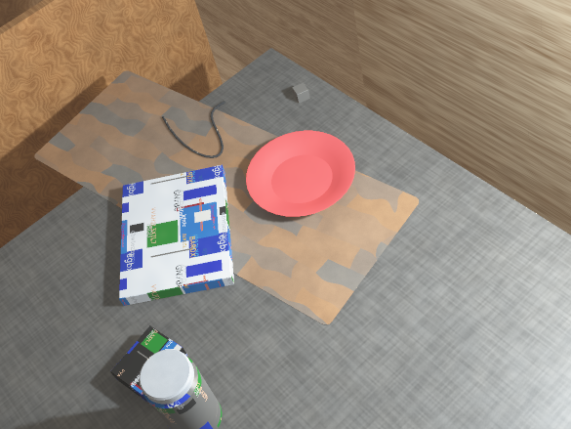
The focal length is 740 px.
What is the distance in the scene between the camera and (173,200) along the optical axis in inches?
47.07

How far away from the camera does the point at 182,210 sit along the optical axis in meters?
1.18

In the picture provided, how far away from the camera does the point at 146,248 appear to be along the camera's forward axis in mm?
1147

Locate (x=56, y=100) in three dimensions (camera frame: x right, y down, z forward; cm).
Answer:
(-46.3, -23.1, 147.7)

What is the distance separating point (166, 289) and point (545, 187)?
770 mm

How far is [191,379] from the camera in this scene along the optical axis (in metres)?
0.87

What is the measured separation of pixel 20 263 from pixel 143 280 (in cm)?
24.1

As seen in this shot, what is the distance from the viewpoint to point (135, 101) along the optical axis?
1.39 metres

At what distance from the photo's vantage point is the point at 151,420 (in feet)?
3.29

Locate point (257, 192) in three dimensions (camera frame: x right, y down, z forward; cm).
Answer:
(-4.5, -3.6, 118.2)

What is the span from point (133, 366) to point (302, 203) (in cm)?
35.9

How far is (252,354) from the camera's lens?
3.392 ft

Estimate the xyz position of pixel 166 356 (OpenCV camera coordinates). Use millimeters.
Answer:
(-143, 170, 890)

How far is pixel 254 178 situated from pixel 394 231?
0.25 m

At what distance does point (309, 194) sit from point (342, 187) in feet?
0.18

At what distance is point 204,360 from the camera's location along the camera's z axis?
41.00 inches

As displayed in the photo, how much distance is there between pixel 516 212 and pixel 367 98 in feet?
2.33

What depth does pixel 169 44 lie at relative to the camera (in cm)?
159.6
